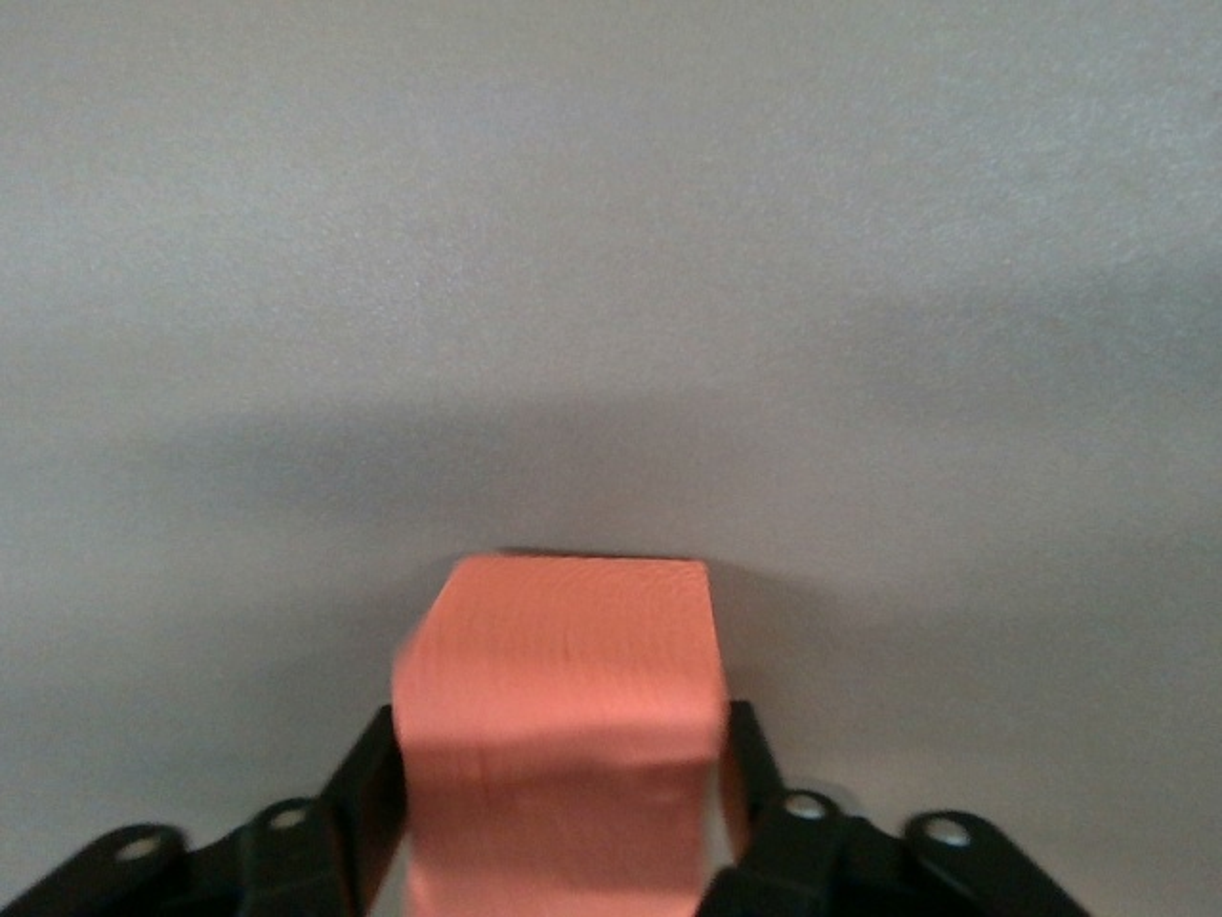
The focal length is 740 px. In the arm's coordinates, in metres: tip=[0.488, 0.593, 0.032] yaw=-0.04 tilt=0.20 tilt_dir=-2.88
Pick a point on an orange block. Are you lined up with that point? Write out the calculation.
Orange block: at (566, 738)
Going straight down, the gripper lands at: (567, 730)
Offset right in the image ≈ 0.007 m
Offset up in the image ≈ 0.014 m
Image right, in the arm's axes = (cos(yaw), sin(yaw)) = (cos(-0.04), sin(-0.04)) = (0.999, -0.040)
Image up, in the arm's axes = (-sin(yaw), cos(yaw)) = (0.040, 0.999)
Move = offset right * image right + offset up * image up = 0.007 * (0.999, -0.040) + 0.014 * (0.040, 0.999) = (0.008, 0.014) m
Target = tip + move = (0.488, 0.593) + (0.008, 0.014) = (0.496, 0.607) m
Length of the move = sqrt(0.008^2 + 0.014^2) = 0.016 m
Lined up (within 0.02 m)? 0.016 < 0.02, so yes
